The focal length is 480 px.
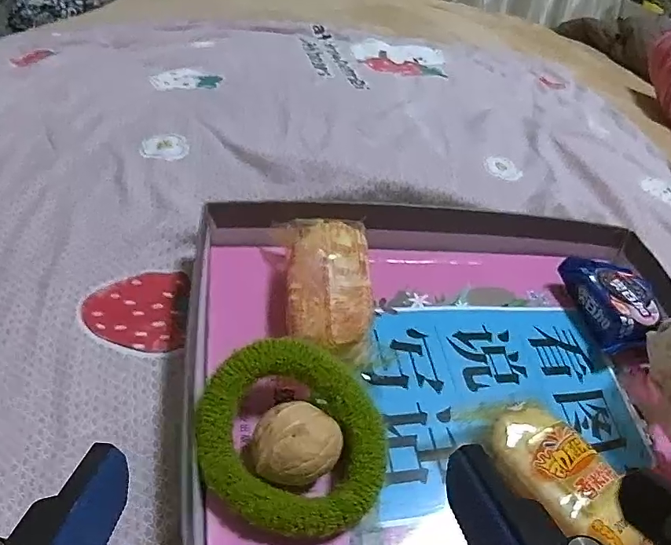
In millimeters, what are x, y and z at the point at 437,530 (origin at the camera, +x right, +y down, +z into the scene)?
(43, 101, 171)

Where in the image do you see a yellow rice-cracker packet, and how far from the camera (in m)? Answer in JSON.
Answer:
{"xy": [559, 466], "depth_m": 0.162}

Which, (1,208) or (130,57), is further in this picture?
(130,57)

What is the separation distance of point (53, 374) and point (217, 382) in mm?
86

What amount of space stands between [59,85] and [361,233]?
37.5 centimetres

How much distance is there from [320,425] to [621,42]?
1651 millimetres

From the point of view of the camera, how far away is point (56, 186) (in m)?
0.292

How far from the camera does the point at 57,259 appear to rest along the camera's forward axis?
0.807 ft

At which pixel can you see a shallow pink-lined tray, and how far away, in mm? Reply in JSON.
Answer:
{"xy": [410, 222], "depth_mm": 290}

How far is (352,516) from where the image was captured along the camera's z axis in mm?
159

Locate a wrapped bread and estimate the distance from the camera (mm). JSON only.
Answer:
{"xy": [328, 285], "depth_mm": 226}

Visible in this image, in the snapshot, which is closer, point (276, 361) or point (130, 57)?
point (276, 361)

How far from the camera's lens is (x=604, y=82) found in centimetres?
87.8

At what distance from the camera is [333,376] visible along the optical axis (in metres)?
0.188

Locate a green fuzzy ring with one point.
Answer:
(363,418)

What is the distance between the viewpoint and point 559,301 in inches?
11.33

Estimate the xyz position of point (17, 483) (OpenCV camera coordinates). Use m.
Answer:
(-0.127, 0.082, 0.150)

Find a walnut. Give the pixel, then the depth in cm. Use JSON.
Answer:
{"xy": [296, 446], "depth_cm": 16.7}

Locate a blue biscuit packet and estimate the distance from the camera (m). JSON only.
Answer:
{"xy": [610, 297], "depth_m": 0.261}

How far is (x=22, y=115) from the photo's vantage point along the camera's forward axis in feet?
1.183

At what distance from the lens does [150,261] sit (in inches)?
10.16

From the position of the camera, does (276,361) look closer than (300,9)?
Yes

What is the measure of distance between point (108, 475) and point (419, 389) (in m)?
0.156
